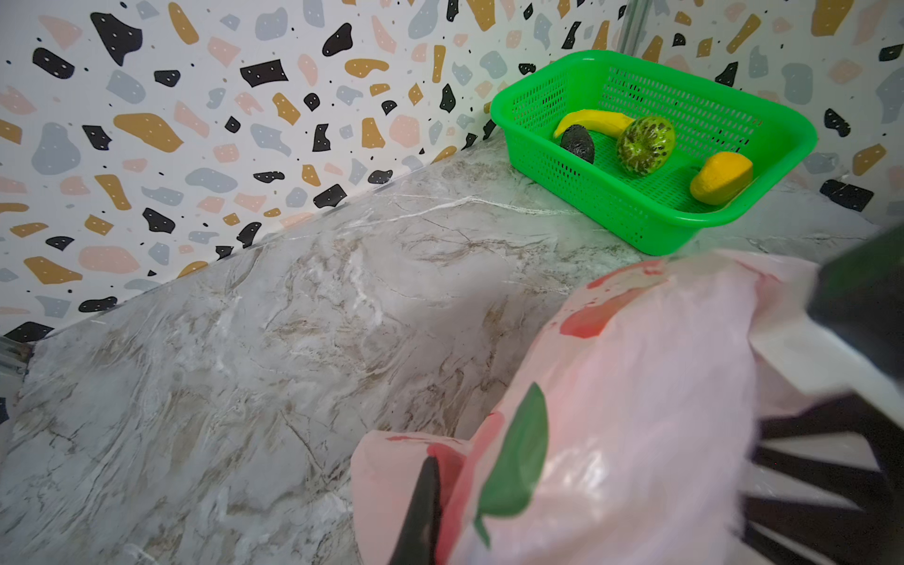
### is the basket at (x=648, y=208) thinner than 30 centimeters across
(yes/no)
No.

